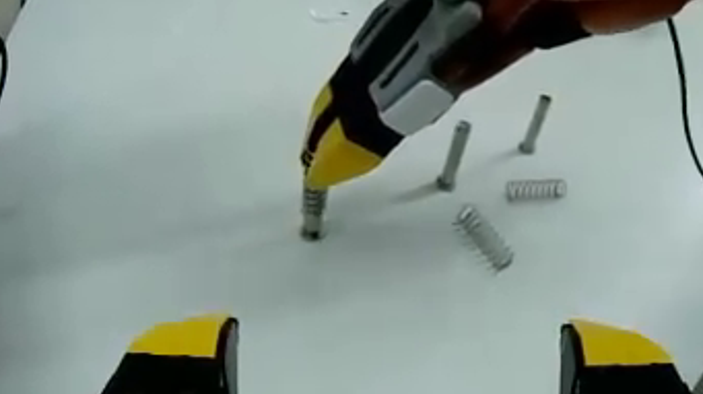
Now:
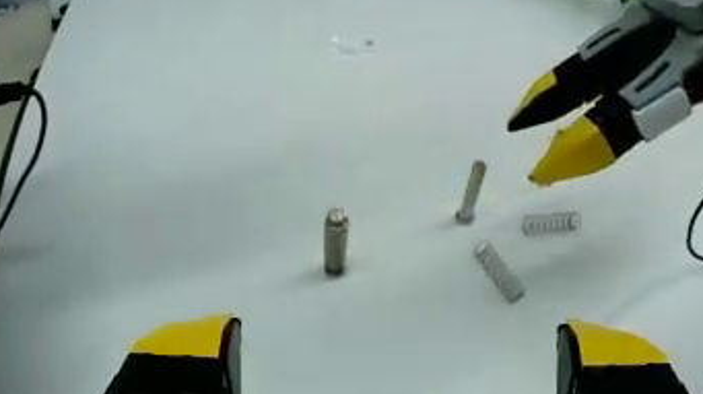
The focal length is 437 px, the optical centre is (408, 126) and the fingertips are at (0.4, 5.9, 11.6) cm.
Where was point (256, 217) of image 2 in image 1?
[229, 182]
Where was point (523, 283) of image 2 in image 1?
[510, 251]
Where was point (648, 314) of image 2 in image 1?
[639, 282]
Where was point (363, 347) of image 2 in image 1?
[346, 319]
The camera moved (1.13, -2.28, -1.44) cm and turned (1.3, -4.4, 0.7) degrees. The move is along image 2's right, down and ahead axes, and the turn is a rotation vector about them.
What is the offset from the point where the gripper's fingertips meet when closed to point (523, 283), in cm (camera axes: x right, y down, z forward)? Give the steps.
Match in image 1: (510, 251)
Lens distortion: too large to triangulate
Estimated depth ~ 30.6 cm
Right of the camera ~ 8.7 cm
Down from the camera ~ 11.8 cm
From the fingertips = (right, down, depth) - fingertips = (8.7, 11.8, 30.6) - (0.4, 5.9, 11.6) = (8.3, 5.9, 19.0) cm
Between the fingers? no
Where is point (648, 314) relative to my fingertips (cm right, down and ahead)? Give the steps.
Match in image 1: (639, 282)
Lens distortion: too large to triangulate
Estimated depth ~ 28.3 cm
Right of the camera ~ 18.9 cm
Down from the camera ~ 14.8 cm
From the fingertips = (right, down, depth) - fingertips = (18.9, 14.8, 28.3) - (0.4, 5.9, 11.6) = (18.5, 8.9, 16.7) cm
Between the fingers? no
